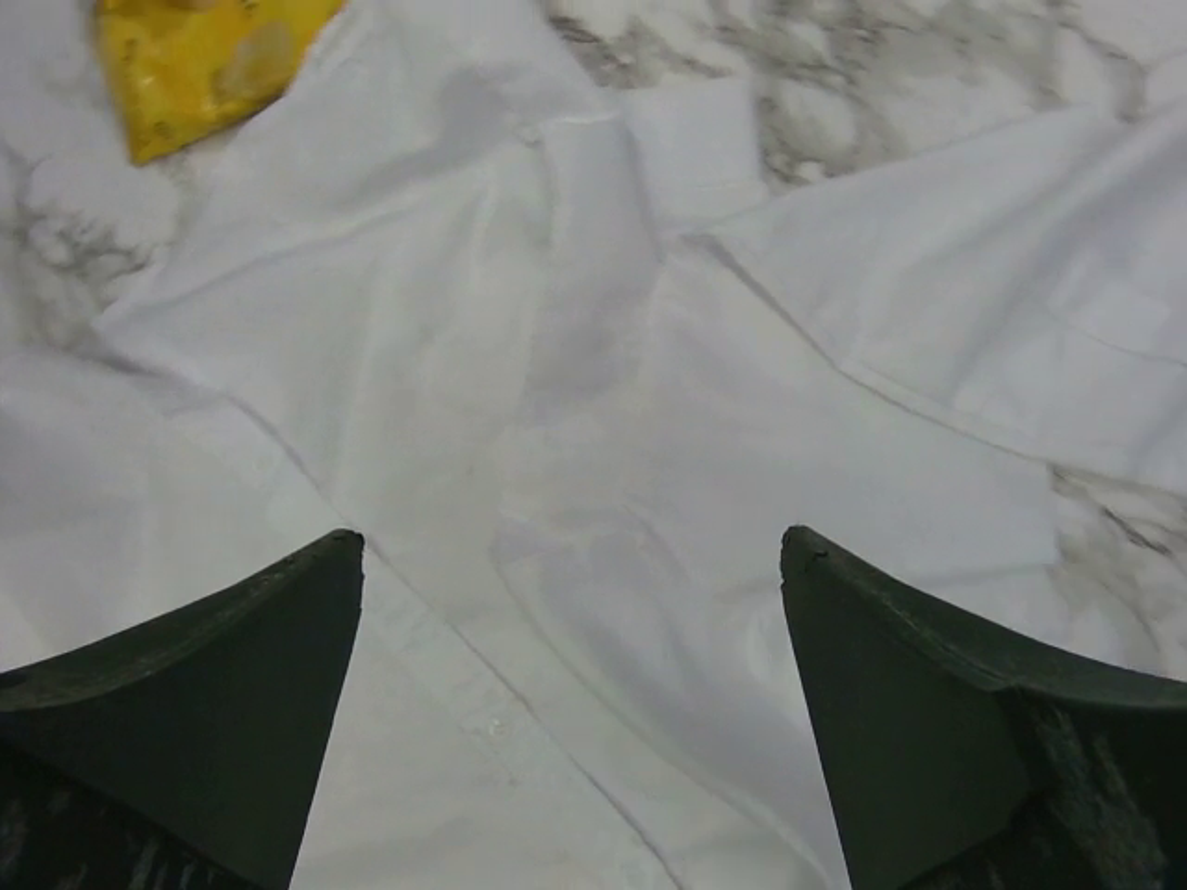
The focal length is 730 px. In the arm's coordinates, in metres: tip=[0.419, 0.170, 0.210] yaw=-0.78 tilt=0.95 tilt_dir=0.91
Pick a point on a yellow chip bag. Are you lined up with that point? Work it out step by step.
Yellow chip bag: at (195, 65)
Going straight down, the gripper lands at: (646, 522)
Error right in the image ≈ -0.228 m
Error up in the image ≈ 0.233 m
Image right, in the arm's axes = (cos(yaw), sin(yaw)) = (cos(-0.78), sin(-0.78)) = (0.711, -0.703)
Image up, in the arm's axes = (-sin(yaw), cos(yaw)) = (0.703, 0.711)
Move = error right × image right + error up × image up = -0.228 × (0.711, -0.703) + 0.233 × (0.703, 0.711) = (0.002, 0.326) m
Goal = tip + move = (0.419, 0.170) + (0.002, 0.326) = (0.421, 0.496) m
Length of the move = √(0.002² + 0.326²) = 0.326 m
Lined up (within 0.02 m)? 0.326 ≥ 0.02, so no
